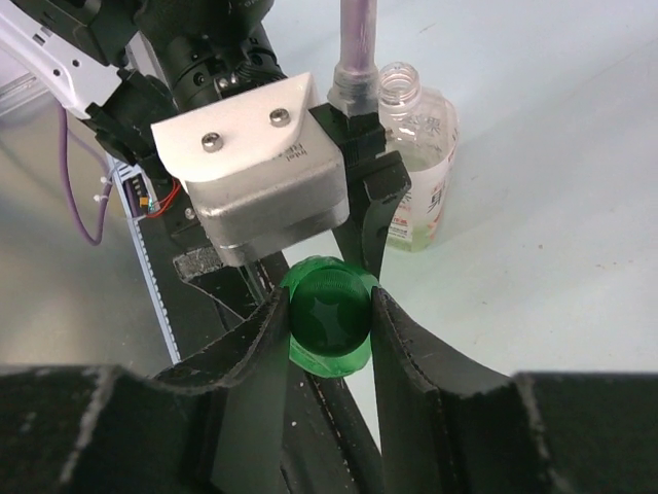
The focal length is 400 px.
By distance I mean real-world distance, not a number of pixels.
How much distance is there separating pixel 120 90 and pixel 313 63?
0.264m

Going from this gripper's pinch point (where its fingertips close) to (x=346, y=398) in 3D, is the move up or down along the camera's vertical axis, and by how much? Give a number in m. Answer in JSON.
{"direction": "down", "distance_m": 0.134}

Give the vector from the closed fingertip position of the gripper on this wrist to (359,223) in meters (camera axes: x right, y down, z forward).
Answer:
(0.014, -0.029, 0.046)

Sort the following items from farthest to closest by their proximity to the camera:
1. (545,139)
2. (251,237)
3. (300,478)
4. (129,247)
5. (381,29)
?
(381,29) → (129,247) → (545,139) → (300,478) → (251,237)

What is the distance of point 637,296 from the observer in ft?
1.274

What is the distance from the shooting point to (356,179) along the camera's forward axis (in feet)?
0.548

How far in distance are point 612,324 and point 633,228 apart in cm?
10.5

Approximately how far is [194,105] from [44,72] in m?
0.271

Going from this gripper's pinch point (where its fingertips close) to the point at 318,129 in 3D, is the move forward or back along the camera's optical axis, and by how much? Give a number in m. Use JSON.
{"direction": "back", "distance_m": 0.038}

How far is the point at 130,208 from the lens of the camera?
0.525 m

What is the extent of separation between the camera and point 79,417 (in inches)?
1.26

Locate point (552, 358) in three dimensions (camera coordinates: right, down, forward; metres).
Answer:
(0.211, 0.105, 0.383)

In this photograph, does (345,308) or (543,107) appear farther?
(543,107)

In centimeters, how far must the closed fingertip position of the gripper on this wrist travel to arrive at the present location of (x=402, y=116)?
16.1

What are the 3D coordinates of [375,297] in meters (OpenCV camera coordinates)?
(0.014, 0.015, 0.130)

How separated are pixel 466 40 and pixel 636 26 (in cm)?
20.0

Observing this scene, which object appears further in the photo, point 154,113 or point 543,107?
point 543,107

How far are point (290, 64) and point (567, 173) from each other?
0.383 metres

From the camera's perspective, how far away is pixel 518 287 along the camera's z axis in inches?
16.16

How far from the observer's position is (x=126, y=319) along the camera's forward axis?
473 millimetres

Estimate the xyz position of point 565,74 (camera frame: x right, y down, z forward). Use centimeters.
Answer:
(28.2, -21.3, 48.3)

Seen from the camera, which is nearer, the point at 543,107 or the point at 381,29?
the point at 543,107

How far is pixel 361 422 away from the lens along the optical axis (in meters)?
0.397

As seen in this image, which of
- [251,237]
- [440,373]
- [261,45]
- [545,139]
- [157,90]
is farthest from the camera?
[545,139]

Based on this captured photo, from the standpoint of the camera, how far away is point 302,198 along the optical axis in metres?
0.108

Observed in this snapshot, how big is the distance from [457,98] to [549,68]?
11.8 centimetres

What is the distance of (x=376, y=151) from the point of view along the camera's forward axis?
12.0cm
